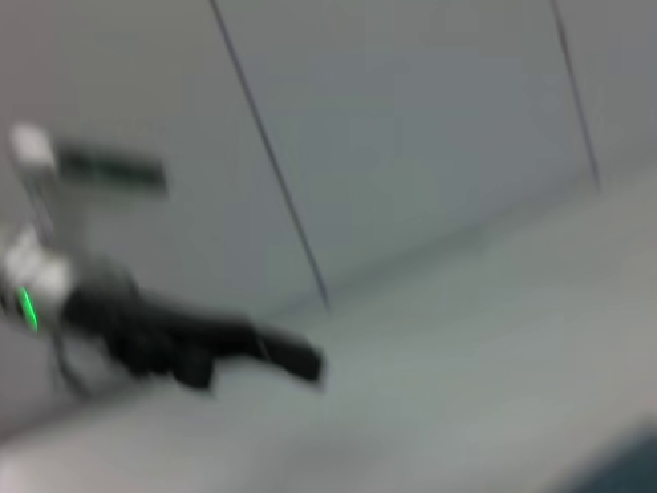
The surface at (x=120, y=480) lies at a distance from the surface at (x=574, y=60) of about 27in.
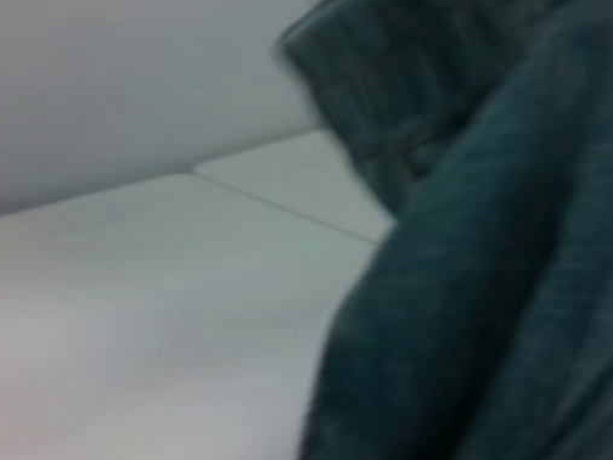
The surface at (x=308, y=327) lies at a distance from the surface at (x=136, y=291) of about 5in.
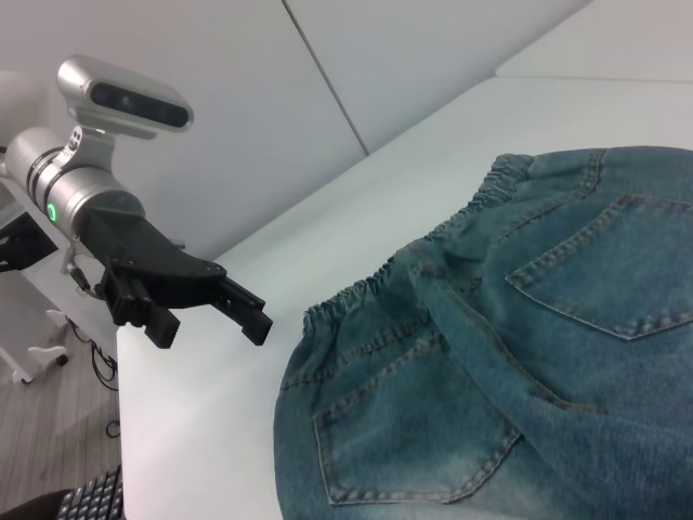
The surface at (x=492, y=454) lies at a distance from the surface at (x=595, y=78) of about 20in.
